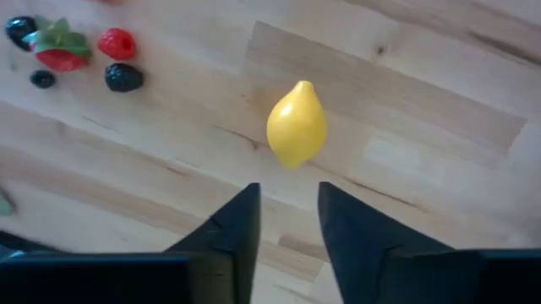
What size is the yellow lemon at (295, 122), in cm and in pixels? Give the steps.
True size ≈ 4.6 cm
Edge pixels: (281, 100), (315, 154)
Size in pixels = √((315 - 281)² + (154 - 100)²) = 64 px
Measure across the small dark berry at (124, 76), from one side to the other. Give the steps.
True size ≈ 2.1 cm
Edge pixels: (124, 63), (124, 91)
Size in pixels = 91 - 63 = 28 px
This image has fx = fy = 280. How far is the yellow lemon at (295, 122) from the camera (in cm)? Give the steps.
Depth = focal length · true size / size in pixels = 280 · 4.6 / 64 = 20.1 cm
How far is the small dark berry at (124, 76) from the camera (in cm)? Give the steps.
Depth = focal length · true size / size in pixels = 280 · 2.1 / 28 = 21.0 cm
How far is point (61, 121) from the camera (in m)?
0.24
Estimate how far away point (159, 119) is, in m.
0.23
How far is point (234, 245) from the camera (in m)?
0.06
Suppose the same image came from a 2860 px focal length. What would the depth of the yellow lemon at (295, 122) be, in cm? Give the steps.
Depth = focal length · true size / size in pixels = 2860 · 4.6 / 64 = 205.6 cm
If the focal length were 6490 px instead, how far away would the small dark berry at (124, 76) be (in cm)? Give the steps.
Depth = focal length · true size / size in pixels = 6490 · 2.1 / 28 = 486.8 cm
